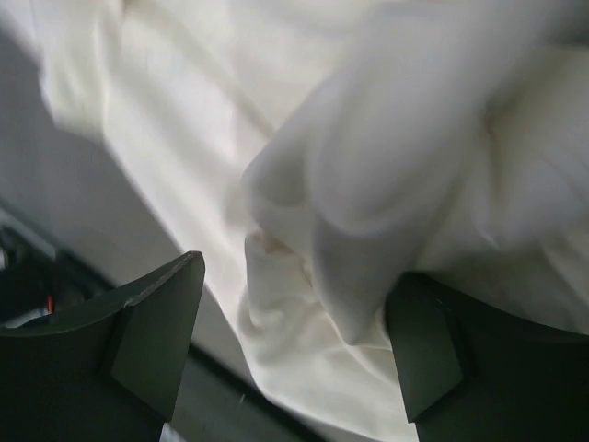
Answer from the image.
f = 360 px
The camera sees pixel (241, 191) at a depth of 17.9 cm.
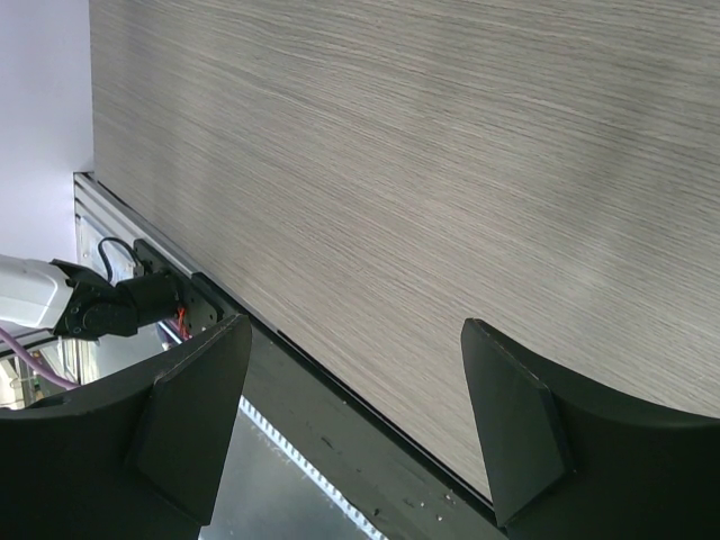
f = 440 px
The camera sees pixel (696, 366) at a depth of 23.8 cm.
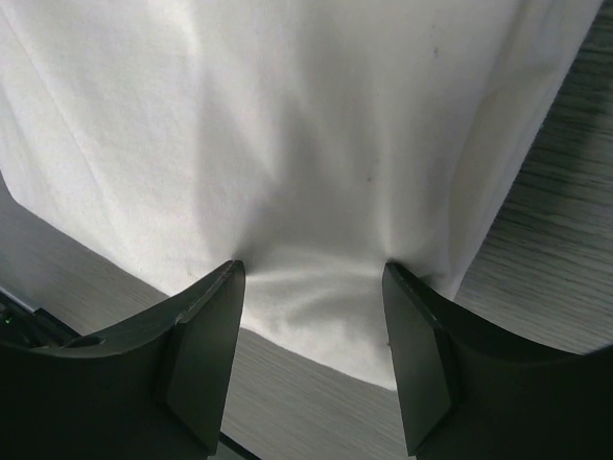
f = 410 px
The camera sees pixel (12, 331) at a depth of 47.9 cm.
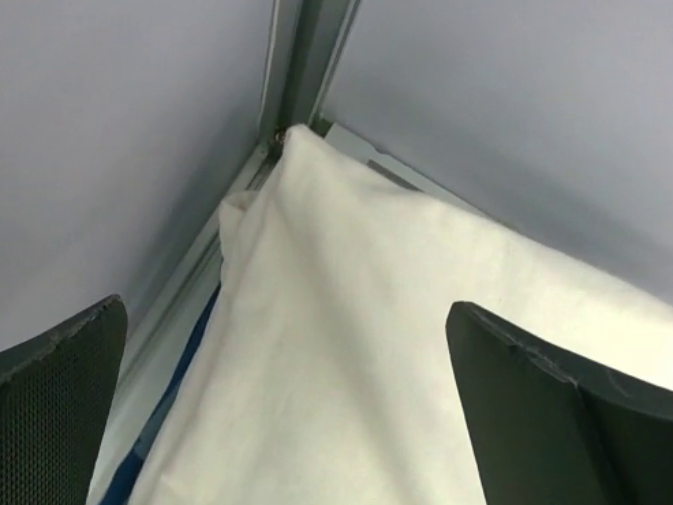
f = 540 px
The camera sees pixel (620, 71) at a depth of 20.6 cm.
